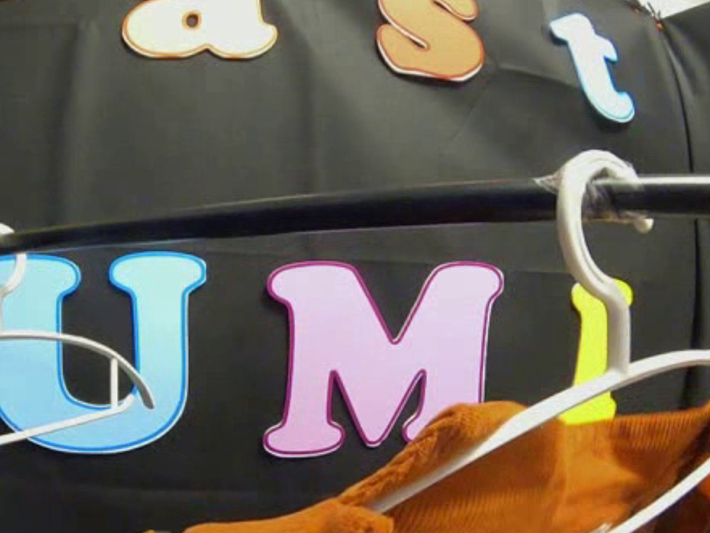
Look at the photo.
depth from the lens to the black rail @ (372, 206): 21.9 centimeters.
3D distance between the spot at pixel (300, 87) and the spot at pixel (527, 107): 40.2 centimeters.
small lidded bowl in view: False.
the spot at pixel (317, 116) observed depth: 72.8 centimeters.
